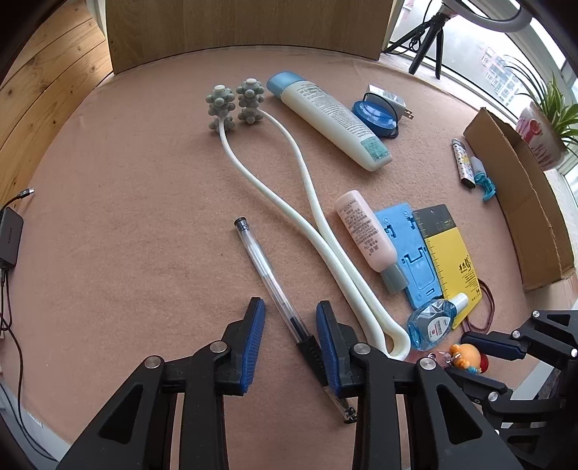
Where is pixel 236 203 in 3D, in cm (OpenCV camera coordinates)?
(-3.8, -3.0, 15.0)

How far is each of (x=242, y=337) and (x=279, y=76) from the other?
0.759ft

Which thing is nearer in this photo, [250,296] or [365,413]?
[365,413]

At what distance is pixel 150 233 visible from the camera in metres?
0.135

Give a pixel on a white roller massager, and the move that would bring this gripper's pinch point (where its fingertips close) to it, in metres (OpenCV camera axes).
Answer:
(308, 182), offset (0.013, -0.079, 0.019)

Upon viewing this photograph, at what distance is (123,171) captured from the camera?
15.2cm

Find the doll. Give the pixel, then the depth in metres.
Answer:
(466, 356), 0.106 metres

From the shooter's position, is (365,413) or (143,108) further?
(143,108)

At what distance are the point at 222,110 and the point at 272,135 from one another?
0.050 metres

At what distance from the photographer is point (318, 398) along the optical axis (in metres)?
0.109

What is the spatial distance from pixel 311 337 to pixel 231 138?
0.168 m

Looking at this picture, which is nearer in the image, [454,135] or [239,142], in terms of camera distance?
[239,142]

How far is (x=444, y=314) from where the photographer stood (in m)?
0.116

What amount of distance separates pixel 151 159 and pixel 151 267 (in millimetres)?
101

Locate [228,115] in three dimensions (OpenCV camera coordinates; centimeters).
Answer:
(-5.4, -11.4, 16.5)

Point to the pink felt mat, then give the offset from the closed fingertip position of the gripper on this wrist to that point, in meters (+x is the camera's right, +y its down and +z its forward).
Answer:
[145,235], offset (-0.103, -0.043, 0.003)

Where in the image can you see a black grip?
[313,357]

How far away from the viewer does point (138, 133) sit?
17.0 cm

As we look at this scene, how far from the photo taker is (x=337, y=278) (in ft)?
0.424

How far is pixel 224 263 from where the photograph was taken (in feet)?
0.438

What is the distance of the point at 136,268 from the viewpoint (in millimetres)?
125
